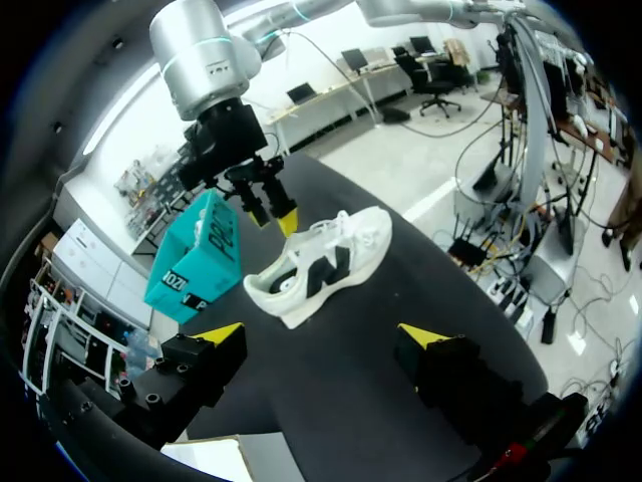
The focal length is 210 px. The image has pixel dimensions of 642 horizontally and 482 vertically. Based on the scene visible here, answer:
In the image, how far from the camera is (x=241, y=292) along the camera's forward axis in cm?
50.3

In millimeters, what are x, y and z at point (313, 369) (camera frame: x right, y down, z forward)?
(-13, 201, 308)

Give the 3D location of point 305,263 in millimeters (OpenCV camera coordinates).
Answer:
(-25, 27, 328)

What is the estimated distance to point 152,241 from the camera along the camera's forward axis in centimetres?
285.1

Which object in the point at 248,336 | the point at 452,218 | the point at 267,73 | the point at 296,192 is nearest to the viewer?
the point at 248,336

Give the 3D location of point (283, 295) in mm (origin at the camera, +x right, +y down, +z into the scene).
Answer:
(-63, 81, 340)

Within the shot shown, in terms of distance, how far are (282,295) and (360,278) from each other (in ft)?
0.45

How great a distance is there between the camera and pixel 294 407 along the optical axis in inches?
10.73

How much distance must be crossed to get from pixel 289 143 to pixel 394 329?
3.33 m

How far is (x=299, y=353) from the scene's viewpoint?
0.34 meters

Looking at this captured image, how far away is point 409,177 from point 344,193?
139.5 cm

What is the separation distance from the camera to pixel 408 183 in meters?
1.63

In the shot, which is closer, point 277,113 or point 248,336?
point 248,336

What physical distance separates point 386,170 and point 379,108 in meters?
1.81

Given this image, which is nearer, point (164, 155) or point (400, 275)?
point (400, 275)

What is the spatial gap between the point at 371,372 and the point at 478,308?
0.617 feet

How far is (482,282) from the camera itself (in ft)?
2.58

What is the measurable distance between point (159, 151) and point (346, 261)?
3.15 metres

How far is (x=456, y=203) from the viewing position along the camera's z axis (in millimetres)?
959

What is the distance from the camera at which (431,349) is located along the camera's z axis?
0.07 metres

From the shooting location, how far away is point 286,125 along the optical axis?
2.86 m

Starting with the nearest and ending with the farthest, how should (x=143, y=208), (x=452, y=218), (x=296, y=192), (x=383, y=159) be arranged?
(x=296, y=192)
(x=452, y=218)
(x=383, y=159)
(x=143, y=208)

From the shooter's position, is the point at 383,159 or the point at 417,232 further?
the point at 383,159
